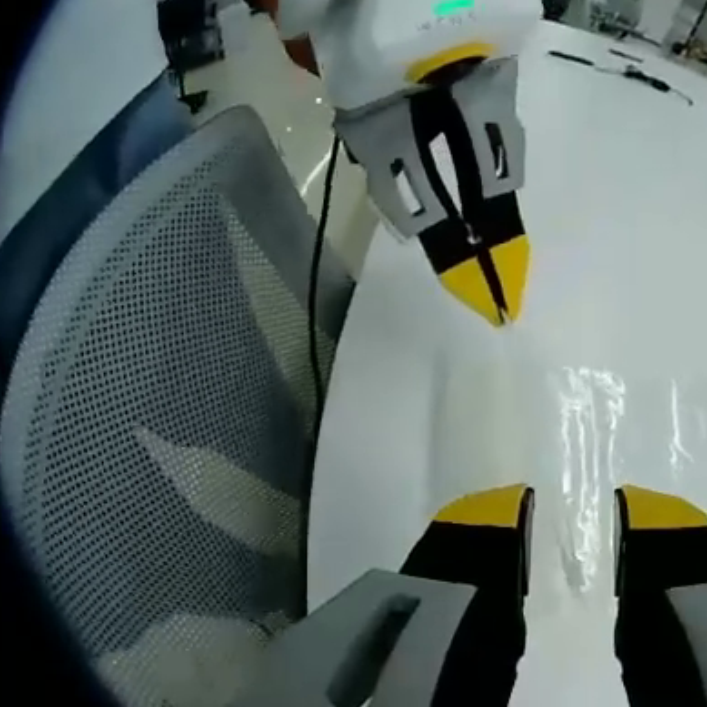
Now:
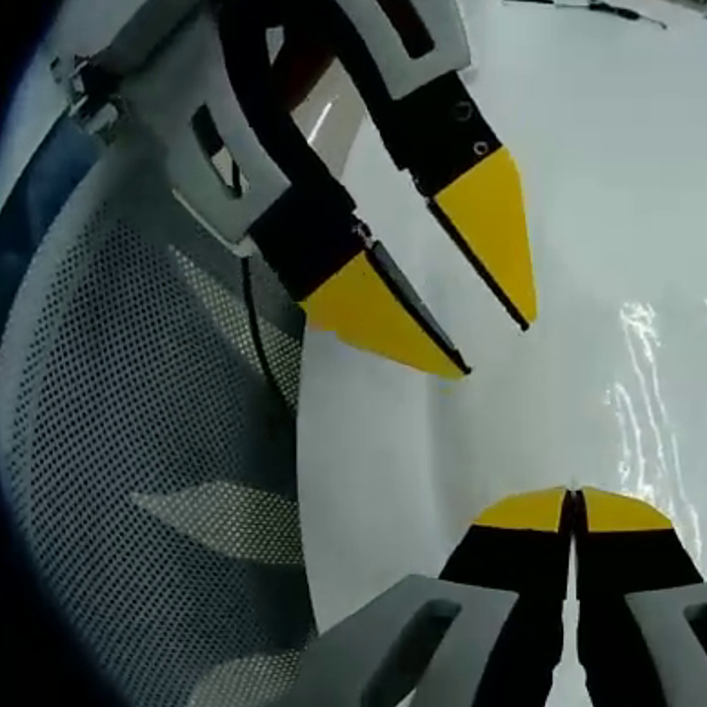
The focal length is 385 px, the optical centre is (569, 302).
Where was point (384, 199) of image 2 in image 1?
hidden
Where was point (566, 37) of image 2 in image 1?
[598, 102]
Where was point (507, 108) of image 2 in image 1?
[538, 166]
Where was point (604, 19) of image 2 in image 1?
[636, 87]
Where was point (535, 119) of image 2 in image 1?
[561, 180]
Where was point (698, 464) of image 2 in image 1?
hidden
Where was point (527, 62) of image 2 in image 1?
[561, 124]
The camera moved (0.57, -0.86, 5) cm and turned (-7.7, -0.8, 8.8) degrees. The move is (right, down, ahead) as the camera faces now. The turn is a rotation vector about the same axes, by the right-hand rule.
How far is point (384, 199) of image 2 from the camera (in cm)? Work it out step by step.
Same point in image 1: hidden, so can't triangulate
Depth ≈ 26.6 cm
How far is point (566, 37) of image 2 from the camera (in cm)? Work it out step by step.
Same point in image 1: (598, 102)
Lens distortion: too large to triangulate
Depth ≈ 57.1 cm
